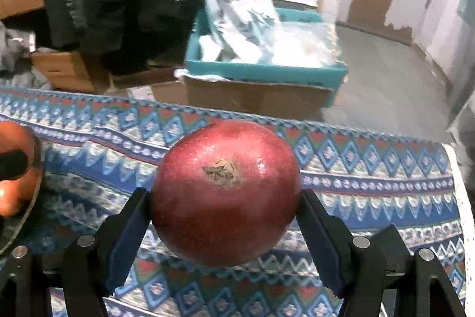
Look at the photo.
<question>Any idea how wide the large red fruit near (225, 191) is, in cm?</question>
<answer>6.4</answer>
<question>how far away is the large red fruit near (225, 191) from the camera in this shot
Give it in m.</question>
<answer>0.090</answer>
